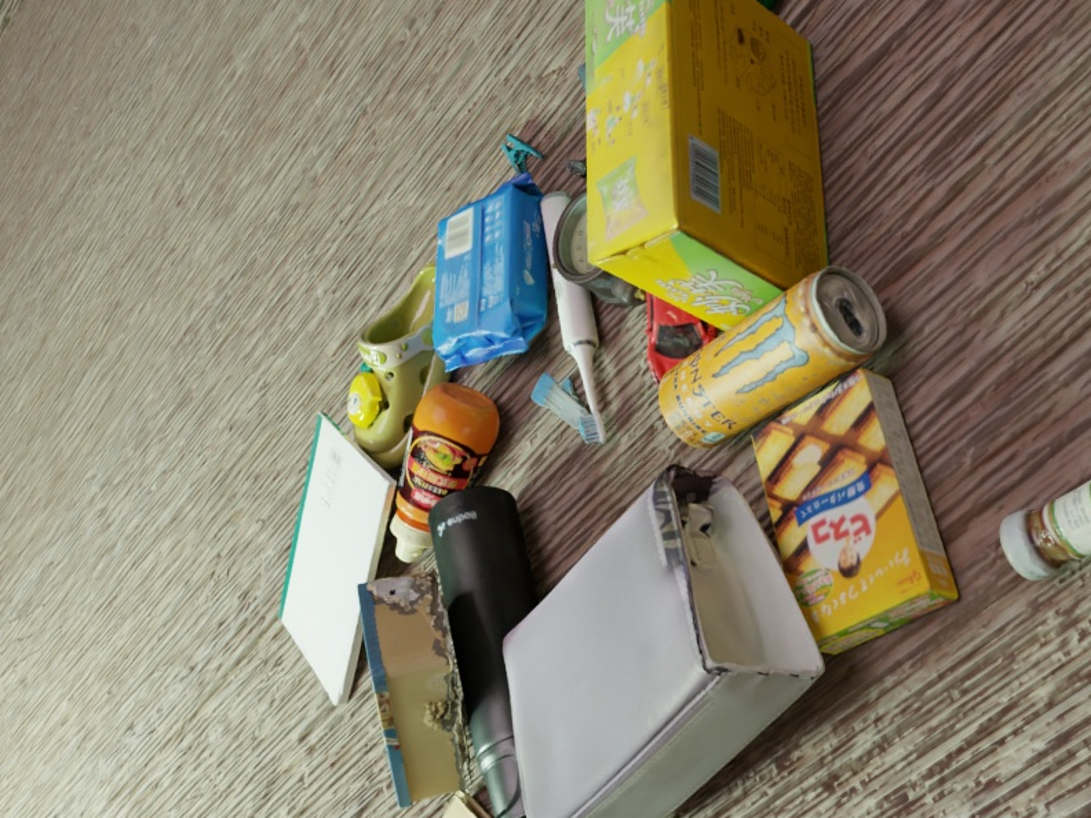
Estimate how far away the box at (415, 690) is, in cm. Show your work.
Edges: (393, 577), (435, 797)
True size ≈ 15.6 cm
Size in pixels = √((435 − 393)² + (797 − 577)²) = 224 px
Focal length ≈ 1260 px
Depth = focal length × true size ÷ size in pixels = 1260 × 15.6 ÷ 224 = 87.8 cm
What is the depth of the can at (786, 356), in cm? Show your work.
Edges: (671, 429), (875, 292)
True size ≈ 14.7 cm
Size in pixels = √((875 − 671)² + (429 − 292)²) = 246 px
Depth = focal length × true size ÷ size in pixels = 1260 × 14.7 ÷ 246 = 75.3 cm
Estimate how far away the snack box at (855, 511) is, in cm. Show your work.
Edges: (813, 394), (889, 632)
True size ≈ 14.1 cm
Size in pixels = √((889 − 813)² + (632 − 394)²) = 250 px
Depth = focal length × true size ÷ size in pixels = 1260 × 14.1 ÷ 250 = 71.1 cm
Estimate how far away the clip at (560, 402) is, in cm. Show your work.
Edges: (532, 389), (598, 437)
True size ≈ 6.0 cm
Size in pixels = √((598 − 532)² + (437 − 389)²) = 82 px
Depth = focal length × true size ÷ size in pixels = 1260 × 6.0 ÷ 82 = 92.2 cm
